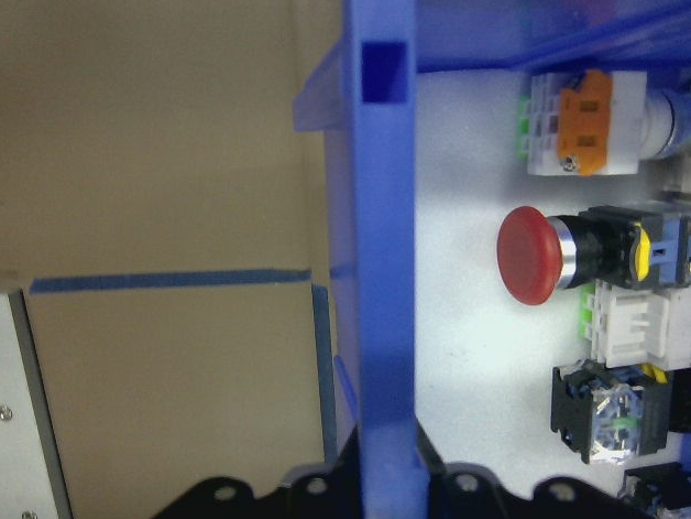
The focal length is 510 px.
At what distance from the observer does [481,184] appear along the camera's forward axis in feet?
0.808

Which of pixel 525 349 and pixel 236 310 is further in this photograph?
pixel 236 310

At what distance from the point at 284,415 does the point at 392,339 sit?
0.264 metres

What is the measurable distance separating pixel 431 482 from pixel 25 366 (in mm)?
306

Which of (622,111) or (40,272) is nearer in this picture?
(622,111)

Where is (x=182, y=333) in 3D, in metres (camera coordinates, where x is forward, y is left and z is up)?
(0.331, 0.106, -0.048)

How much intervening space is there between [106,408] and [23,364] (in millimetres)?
59

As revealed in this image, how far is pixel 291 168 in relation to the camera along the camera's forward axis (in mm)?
307

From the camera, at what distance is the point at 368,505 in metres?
0.108

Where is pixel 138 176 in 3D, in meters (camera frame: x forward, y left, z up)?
(0.307, 0.125, 0.050)

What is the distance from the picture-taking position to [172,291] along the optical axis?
325mm

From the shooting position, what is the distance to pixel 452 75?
9.15 inches

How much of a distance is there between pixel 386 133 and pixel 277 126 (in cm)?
22.3

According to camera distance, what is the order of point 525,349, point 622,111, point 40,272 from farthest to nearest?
point 40,272
point 525,349
point 622,111

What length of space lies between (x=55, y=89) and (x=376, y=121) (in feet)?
0.906

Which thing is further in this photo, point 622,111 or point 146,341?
point 146,341

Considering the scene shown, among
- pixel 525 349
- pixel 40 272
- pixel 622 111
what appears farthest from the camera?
pixel 40 272

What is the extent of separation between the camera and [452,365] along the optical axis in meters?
0.267

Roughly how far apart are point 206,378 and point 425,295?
0.550 ft

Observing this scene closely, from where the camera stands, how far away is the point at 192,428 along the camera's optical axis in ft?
1.139

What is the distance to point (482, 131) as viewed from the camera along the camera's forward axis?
24.0 cm

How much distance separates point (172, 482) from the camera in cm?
35.7

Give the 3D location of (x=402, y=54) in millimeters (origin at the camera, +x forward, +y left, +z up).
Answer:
(88, -10, 36)
